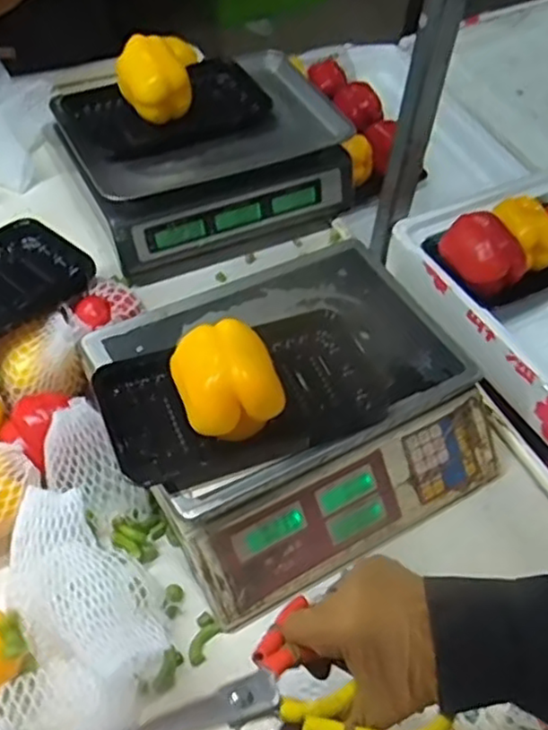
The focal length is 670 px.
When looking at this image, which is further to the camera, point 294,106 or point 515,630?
point 294,106

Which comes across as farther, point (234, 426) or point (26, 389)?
point (26, 389)

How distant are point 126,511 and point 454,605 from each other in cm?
37.0

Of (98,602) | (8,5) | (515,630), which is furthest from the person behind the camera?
(8,5)

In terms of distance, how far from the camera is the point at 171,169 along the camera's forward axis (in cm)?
82.4

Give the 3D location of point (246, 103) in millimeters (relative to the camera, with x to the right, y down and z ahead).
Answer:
(-35, -336, 917)

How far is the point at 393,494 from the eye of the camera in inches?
25.26

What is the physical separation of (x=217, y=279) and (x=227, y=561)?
16.11 inches

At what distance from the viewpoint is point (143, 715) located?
534 mm

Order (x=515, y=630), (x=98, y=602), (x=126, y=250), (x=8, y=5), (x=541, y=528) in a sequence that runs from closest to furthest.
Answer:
1. (x=515, y=630)
2. (x=98, y=602)
3. (x=541, y=528)
4. (x=126, y=250)
5. (x=8, y=5)

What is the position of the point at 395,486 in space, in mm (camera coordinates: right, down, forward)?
(118, 120, 643)

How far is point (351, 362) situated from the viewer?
2.140ft

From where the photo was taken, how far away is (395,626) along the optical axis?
0.35 meters

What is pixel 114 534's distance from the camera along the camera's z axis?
639mm

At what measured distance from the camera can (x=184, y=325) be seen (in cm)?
68.0

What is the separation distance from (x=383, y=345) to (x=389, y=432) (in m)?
0.09

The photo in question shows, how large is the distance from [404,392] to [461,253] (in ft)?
0.78

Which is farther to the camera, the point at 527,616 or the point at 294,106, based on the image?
the point at 294,106

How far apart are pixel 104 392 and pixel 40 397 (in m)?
0.10

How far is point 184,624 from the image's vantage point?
590 millimetres

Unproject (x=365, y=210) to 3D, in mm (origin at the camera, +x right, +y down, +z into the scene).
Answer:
(149, -244, 1111)

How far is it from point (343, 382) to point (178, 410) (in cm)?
15.9

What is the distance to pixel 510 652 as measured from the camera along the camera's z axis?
1.129 feet
